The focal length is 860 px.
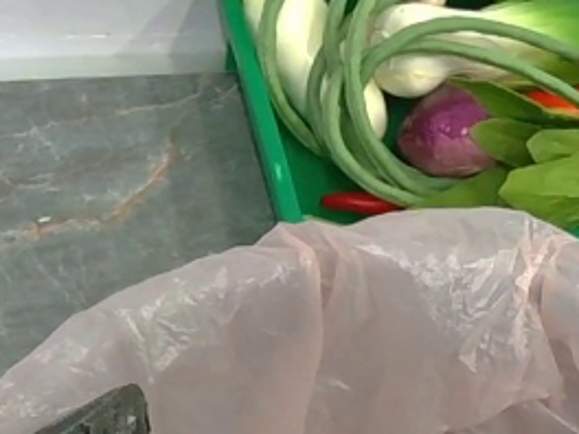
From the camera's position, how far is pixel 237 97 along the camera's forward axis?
60.8cm

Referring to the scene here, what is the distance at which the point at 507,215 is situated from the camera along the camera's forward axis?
22.8 cm

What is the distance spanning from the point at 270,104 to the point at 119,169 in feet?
0.340

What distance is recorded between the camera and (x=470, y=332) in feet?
0.718

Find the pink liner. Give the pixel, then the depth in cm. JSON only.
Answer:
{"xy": [398, 327], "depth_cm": 22.3}

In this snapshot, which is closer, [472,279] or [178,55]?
[472,279]

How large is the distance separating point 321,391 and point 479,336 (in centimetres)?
5.3

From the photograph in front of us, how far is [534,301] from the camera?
8.76 inches

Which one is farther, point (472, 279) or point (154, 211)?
point (154, 211)

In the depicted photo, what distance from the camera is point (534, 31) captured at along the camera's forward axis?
0.558 metres

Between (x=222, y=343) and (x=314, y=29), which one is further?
(x=314, y=29)

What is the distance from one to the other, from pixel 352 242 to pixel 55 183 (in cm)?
36.4

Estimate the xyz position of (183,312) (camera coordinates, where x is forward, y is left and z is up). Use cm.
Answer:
(20.5, 2.5, -2.3)

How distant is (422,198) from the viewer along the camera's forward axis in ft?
1.702

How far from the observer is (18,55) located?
59.7 centimetres

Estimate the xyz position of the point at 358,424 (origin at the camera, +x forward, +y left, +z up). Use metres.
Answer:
(0.254, -0.021, -0.062)

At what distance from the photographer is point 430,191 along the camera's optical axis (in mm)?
527

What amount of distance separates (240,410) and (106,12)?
0.428m
